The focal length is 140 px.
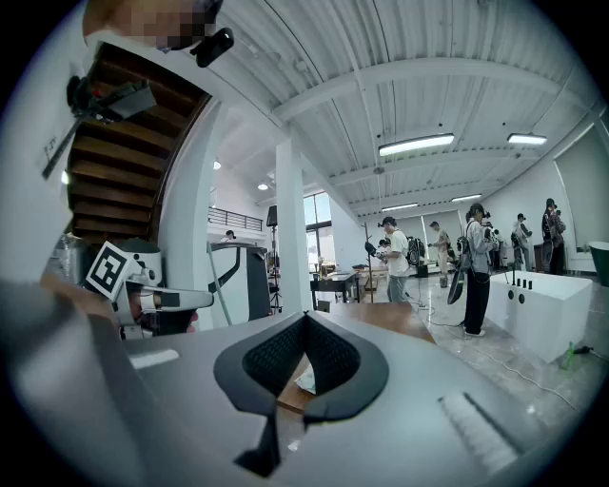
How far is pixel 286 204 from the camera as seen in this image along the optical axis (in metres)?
1.48

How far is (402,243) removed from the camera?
1.72 metres

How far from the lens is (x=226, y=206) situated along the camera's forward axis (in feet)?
20.25

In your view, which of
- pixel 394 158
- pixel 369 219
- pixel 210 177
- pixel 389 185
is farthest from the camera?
pixel 369 219

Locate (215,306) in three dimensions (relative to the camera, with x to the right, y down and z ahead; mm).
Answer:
(-801, 580, 1082)

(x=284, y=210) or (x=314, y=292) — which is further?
(x=314, y=292)

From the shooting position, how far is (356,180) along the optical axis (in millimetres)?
2681

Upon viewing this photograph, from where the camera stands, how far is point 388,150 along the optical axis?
5.284 feet

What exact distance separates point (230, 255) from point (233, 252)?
0.131ft

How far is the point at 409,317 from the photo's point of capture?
0.69m

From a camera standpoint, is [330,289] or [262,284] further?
[330,289]

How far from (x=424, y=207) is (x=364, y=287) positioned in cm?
319.3

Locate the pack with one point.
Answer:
(304,379)

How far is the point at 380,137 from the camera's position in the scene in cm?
174.0

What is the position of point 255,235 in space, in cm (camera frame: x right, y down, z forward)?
(-259.0, -29.5, 709.2)

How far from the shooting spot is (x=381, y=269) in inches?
121.85

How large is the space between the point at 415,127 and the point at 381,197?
8.524 feet

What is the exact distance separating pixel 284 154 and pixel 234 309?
5.786ft
